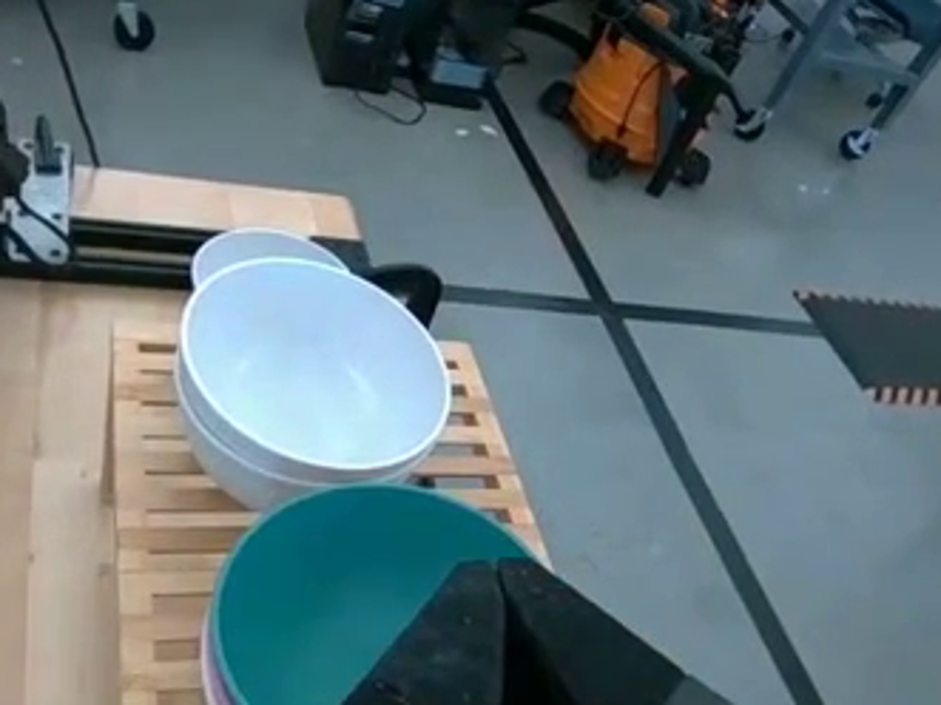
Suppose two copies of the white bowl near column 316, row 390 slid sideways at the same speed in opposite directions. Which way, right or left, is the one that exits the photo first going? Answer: left
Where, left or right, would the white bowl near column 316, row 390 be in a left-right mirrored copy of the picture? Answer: right
